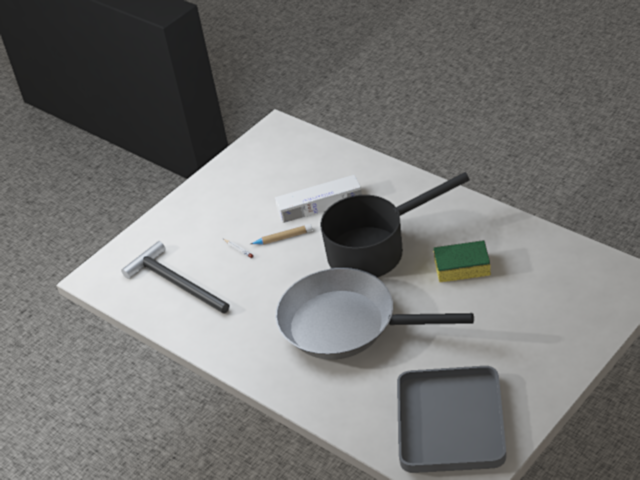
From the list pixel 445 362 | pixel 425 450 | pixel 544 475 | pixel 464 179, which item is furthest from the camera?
pixel 544 475

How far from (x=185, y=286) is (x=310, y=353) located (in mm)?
354

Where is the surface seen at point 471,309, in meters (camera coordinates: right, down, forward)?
(0.307, 0.141, 2.619)

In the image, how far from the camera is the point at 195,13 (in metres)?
3.752

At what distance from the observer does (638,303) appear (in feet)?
8.438

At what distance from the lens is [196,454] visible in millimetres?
3279

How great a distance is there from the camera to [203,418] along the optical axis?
11.037ft

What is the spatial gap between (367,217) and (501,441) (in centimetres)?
66.0

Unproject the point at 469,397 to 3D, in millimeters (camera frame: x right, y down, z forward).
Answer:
(283, 298, 2446)

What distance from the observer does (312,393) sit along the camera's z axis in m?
2.508

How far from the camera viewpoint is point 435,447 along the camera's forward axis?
2.369 metres

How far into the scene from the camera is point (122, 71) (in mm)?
3966

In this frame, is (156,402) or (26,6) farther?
(26,6)

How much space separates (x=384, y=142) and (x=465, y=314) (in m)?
1.675

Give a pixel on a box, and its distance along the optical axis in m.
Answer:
[315, 198], 2.875 m

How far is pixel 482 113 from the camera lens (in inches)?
163.96

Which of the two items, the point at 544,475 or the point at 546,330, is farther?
the point at 544,475

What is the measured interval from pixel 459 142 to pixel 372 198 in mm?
1351

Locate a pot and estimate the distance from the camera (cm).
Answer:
(371, 228), 283.2 cm
